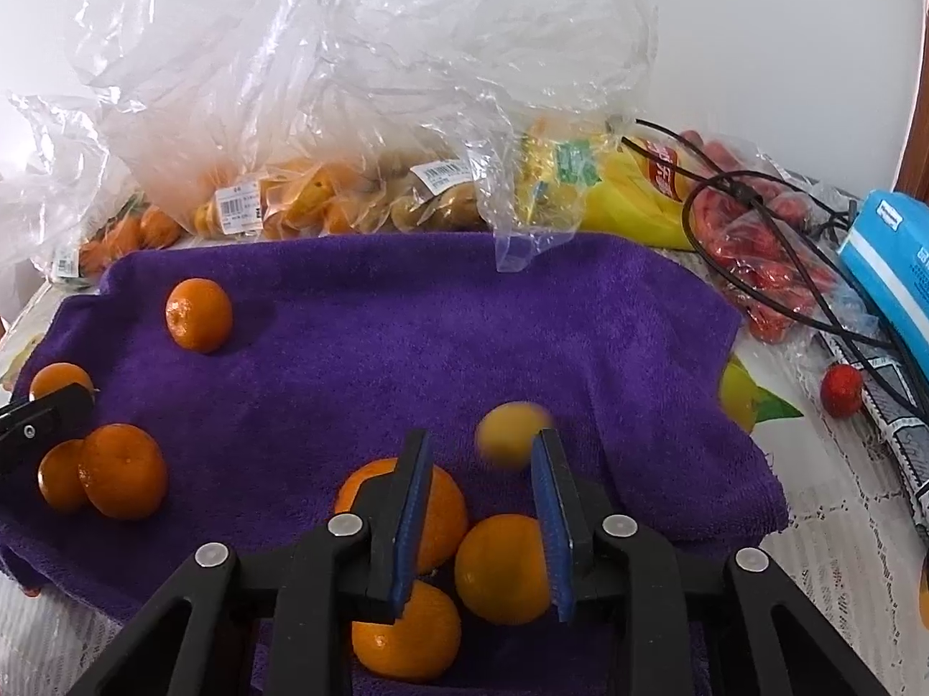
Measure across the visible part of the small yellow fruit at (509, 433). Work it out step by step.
Actual size ≈ 2.8 cm
Endpoints: (490, 464), (530, 402)
Apparent size = √((530 - 490)² + (464 - 402)²) = 74 px
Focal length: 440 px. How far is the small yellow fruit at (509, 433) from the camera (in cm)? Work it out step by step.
Depth = focal length × actual size / apparent size = 440 × 2.8 / 74 = 16.6 cm
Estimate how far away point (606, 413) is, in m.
0.169
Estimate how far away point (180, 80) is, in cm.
17.0
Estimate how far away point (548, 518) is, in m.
0.084
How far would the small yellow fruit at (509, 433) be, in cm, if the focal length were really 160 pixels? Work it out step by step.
Depth = focal length × actual size / apparent size = 160 × 2.8 / 74 = 6.1 cm
